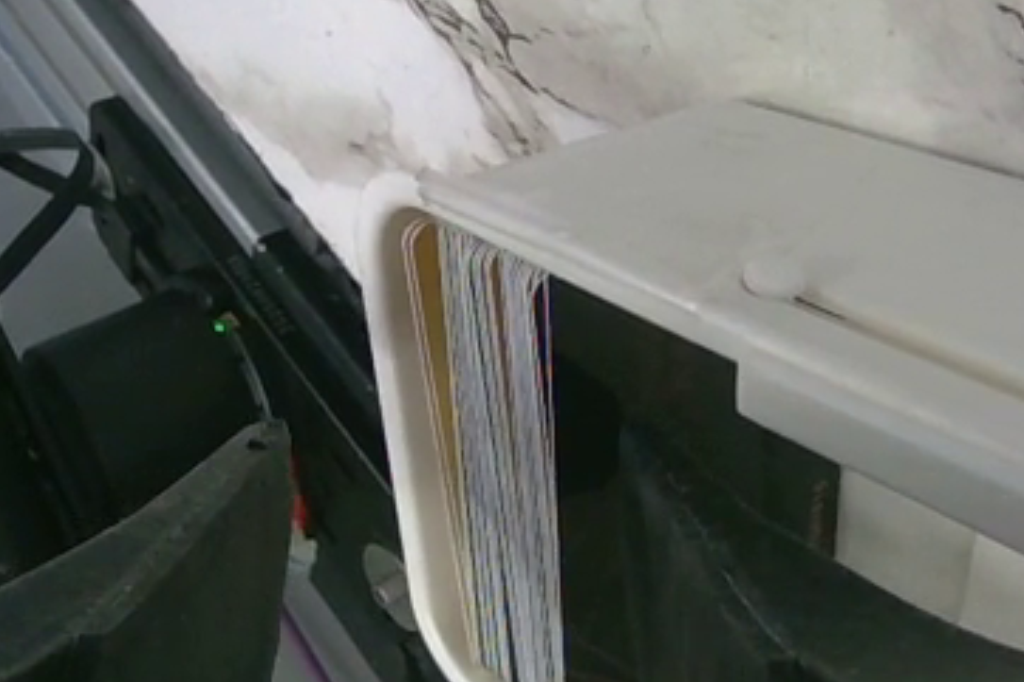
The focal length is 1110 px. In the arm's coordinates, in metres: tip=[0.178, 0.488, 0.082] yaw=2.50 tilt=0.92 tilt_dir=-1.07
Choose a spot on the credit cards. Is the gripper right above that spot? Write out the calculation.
Credit cards: pixel (502, 462)
Going straight down, the gripper lands at: (499, 420)
Gap right in the image ≈ 0.000 m
Gap up in the image ≈ -0.008 m
Image right, in the arm's axes = (cos(yaw), sin(yaw)) = (cos(2.50), sin(2.50)) = (-0.801, 0.598)
Image up, in the arm's axes = (-sin(yaw), cos(yaw)) = (-0.598, -0.801)
Move = gap right × image right + gap up × image up = 0.000 × (-0.801, 0.598) + (-0.008) × (-0.598, -0.801) = (0.005, 0.006) m
Goal = tip + move = (0.178, 0.488) + (0.005, 0.006) = (0.183, 0.494) m
Length of the move = √(0.005² + 0.006²) = 0.008 m
Lined up (within 0.02 m)? 0.008 < 0.02, so yes
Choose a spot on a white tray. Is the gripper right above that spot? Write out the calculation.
White tray: pixel (940, 321)
Going straight down, the gripper lands at: (499, 420)
Gap right in the image ≈ 0.052 m
Gap up in the image ≈ 0.035 m
Image right, in the arm's axes = (cos(yaw), sin(yaw)) = (cos(2.50), sin(2.50)) = (-0.801, 0.598)
Image up, in the arm's axes = (-sin(yaw), cos(yaw)) = (-0.598, -0.801)
Move = gap right × image right + gap up × image up = 0.052 × (-0.801, 0.598) + 0.035 × (-0.598, -0.801) = (-0.063, 0.003) m
Goal = tip + move = (0.178, 0.488) + (-0.063, 0.003) = (0.115, 0.491) m
Length of the move = √((-0.063)² + 0.003²) = 0.063 m
Lined up (within 0.02 m)? 0.063 ≥ 0.02, so no
